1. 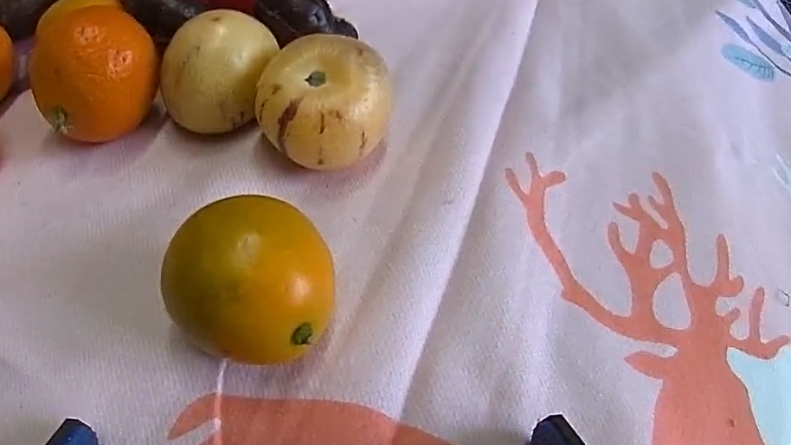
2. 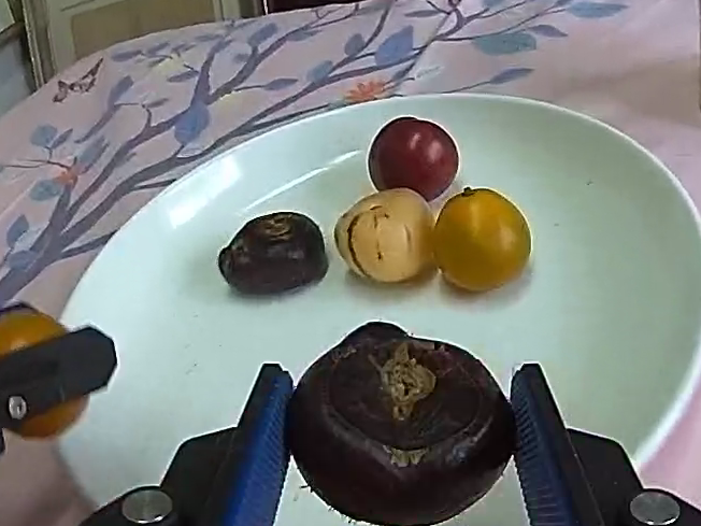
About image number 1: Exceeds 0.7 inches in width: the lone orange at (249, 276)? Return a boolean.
true
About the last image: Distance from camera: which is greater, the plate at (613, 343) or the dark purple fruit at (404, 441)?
the plate
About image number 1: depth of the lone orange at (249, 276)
4.1 inches
